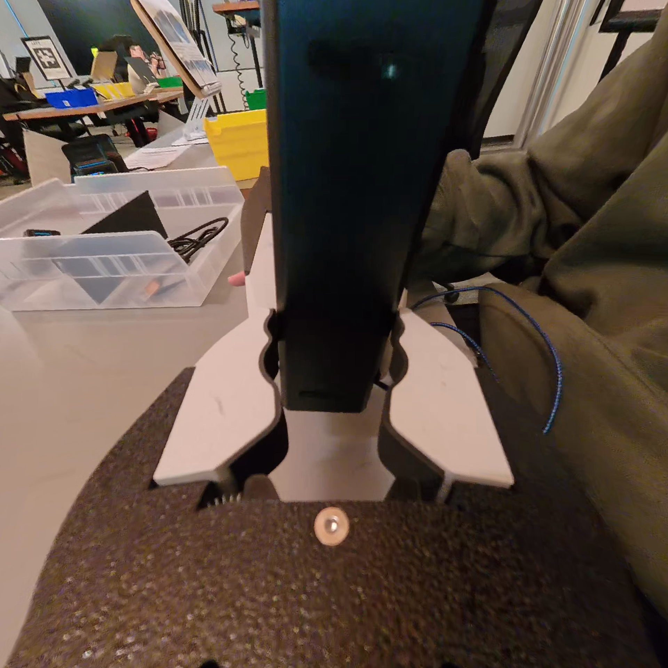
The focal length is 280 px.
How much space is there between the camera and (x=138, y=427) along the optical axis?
0.231 feet

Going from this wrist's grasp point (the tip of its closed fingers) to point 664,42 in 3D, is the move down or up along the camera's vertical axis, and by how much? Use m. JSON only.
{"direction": "up", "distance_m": 0.200}

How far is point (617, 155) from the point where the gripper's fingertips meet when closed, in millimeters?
284

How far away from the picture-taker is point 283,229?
0.094 metres

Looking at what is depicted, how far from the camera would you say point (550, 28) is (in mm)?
2641

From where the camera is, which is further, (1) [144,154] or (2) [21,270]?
(1) [144,154]

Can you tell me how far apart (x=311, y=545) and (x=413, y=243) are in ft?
0.293

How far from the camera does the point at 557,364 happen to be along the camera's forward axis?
0.653 ft

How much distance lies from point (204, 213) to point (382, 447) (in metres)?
0.498

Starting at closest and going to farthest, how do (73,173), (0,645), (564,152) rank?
(0,645) → (564,152) → (73,173)

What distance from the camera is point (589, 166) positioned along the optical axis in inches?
9.47

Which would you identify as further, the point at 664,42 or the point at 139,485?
the point at 664,42

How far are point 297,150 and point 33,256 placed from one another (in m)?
0.372

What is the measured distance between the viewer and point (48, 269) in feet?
1.002

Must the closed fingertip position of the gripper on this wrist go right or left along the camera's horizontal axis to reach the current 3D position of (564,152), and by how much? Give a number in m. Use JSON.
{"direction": "right", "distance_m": 0.208}

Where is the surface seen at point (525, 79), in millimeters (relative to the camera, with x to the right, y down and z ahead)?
(2015, -2673, 2943)

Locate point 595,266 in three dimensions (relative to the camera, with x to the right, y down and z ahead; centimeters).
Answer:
(22.6, -5.8, 24.2)

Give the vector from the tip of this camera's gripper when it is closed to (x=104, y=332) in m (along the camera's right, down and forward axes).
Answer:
(-0.266, 0.009, 0.182)

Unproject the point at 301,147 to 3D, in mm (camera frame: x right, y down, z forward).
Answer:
(-9, -52, 78)

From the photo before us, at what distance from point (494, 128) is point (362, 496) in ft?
14.705

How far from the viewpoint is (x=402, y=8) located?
0.199 feet

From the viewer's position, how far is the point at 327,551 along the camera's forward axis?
0.151 feet

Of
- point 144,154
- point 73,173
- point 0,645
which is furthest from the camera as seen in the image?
point 73,173

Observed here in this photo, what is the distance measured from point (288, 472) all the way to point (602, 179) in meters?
0.352

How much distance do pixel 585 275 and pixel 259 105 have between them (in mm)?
1373

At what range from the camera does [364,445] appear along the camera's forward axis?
21.0 centimetres

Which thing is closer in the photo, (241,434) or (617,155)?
(241,434)
